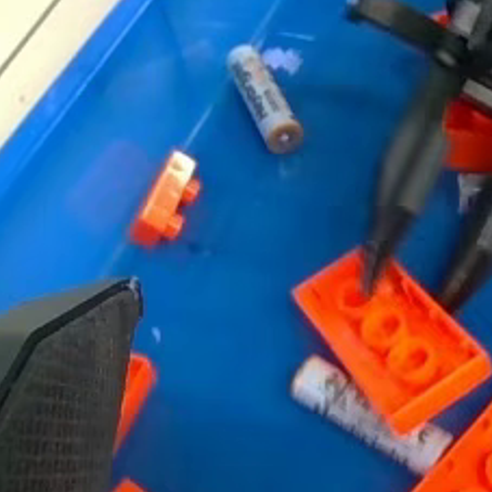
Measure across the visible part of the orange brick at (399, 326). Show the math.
Actual size ≈ 3.2 cm
Edges: (344, 369), (432, 302)
Size in pixels = sqrt((432 - 344)^2 + (369 - 302)^2) = 111 px
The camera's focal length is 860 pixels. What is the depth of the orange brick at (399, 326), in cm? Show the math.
Distance from the camera = focal length * actual size / size in pixels = 860 * 3.2 / 111 = 24.8 cm
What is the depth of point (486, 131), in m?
0.281
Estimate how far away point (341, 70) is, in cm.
32.2
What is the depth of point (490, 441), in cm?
22.9
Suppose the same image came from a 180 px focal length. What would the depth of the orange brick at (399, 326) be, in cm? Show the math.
Distance from the camera = focal length * actual size / size in pixels = 180 * 3.2 / 111 = 5.2 cm
